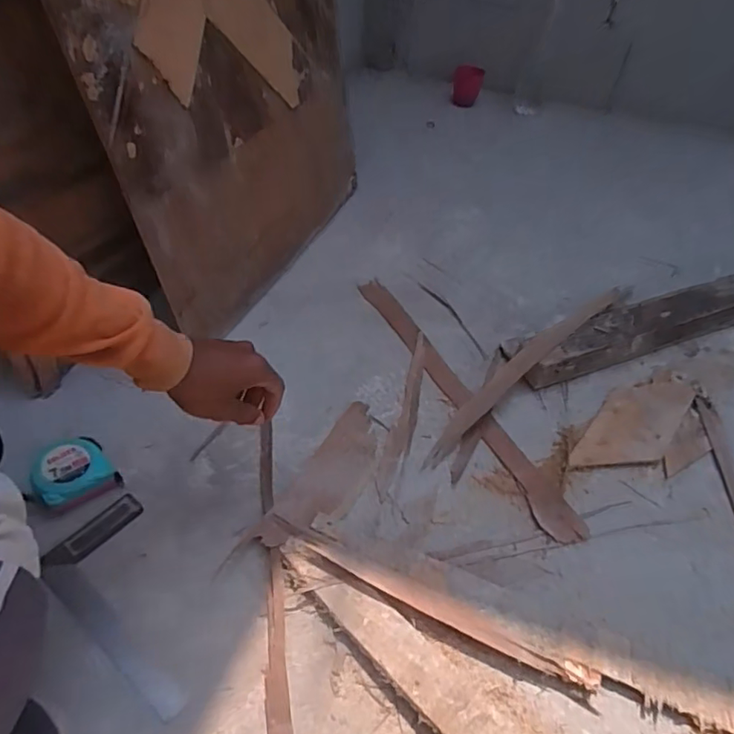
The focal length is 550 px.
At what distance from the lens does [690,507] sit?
2.255 ft

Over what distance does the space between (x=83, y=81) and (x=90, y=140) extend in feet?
0.559

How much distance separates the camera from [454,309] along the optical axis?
91.8 cm

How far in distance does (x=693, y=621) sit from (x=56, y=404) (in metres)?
0.806

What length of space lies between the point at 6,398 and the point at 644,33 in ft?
5.471

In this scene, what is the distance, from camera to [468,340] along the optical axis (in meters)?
0.860

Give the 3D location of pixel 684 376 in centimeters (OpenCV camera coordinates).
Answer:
(48.0, 1.4, 83.0)

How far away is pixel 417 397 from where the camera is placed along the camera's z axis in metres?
0.791

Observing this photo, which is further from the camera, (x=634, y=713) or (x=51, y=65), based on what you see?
(x=51, y=65)

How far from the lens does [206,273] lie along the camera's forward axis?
2.499 feet

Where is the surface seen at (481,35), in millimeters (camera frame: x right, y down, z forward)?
(336, -972, 1608)

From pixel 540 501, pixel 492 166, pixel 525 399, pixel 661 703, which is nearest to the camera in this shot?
pixel 661 703

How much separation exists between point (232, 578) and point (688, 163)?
3.985ft

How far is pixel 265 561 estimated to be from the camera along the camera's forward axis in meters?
0.593

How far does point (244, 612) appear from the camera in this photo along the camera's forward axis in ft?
1.844

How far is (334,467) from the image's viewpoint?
691mm

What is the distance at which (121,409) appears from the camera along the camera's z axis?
2.396 ft

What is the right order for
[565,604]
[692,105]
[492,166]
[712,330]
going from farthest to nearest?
[692,105]
[492,166]
[712,330]
[565,604]

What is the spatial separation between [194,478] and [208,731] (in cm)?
26.9

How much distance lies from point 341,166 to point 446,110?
0.573 metres

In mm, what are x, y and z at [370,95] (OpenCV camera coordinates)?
(9, -697, 1409)

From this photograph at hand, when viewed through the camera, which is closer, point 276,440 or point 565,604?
point 565,604

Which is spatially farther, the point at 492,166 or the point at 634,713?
the point at 492,166
